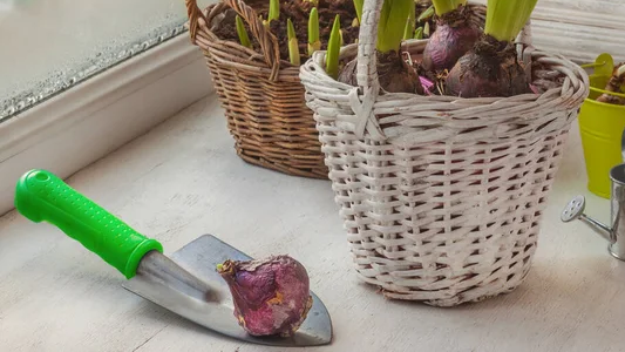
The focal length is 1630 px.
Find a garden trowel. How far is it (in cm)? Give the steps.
Position in the image: (151, 266)
Edge pixels: (18, 187), (330, 342)
Span in pixels = √((330 - 18)² + (342 - 187)²) = 348 px
Physical span ≈ 27.2 cm
Depth = focal length · physical span / span in pixels = 1630 · 27.2 / 348 = 127.4 cm
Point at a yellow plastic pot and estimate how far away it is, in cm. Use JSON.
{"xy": [616, 120], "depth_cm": 144.6}
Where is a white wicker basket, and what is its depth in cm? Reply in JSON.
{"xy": [441, 166], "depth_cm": 119.6}
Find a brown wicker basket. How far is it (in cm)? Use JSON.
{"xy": [260, 81], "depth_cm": 145.5}
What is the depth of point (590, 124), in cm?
146.9
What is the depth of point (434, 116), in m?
1.176
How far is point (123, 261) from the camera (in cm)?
128.2
